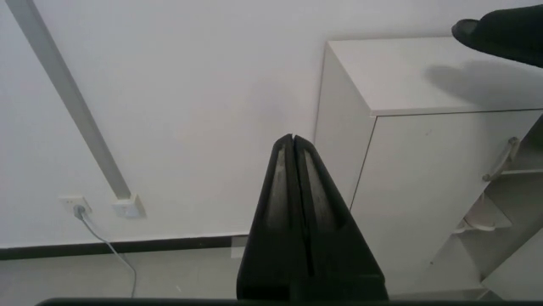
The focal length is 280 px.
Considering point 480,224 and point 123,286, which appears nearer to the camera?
point 480,224

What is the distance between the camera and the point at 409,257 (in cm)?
55.0

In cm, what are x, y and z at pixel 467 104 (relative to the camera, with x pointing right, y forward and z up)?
(21.8, 30.7, 5.7)

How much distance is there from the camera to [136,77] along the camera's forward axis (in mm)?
518

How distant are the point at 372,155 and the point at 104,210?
715mm

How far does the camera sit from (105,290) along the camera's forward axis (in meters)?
0.81

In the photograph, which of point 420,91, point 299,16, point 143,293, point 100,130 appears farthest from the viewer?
point 143,293

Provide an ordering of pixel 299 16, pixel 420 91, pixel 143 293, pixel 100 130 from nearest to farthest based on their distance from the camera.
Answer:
pixel 420 91
pixel 299 16
pixel 100 130
pixel 143 293

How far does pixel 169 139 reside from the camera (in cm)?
61.1

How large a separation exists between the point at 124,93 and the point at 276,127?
0.30 meters

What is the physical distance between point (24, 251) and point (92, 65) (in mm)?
723

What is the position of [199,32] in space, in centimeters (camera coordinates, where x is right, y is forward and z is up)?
(-11.9, 47.3, 21.0)

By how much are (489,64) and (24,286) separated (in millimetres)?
1223

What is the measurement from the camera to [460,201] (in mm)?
431

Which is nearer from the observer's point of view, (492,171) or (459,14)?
(492,171)

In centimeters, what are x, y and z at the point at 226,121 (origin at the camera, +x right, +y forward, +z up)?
(-9.0, 58.9, 7.5)

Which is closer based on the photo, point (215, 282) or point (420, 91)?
point (420, 91)

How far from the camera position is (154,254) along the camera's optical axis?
88.1cm

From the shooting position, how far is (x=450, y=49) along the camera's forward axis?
1.464 ft

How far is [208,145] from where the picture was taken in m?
0.63

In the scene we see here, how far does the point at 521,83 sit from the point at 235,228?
2.338 ft

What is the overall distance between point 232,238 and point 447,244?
2.001 ft

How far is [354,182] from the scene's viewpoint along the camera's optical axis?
37.9 centimetres
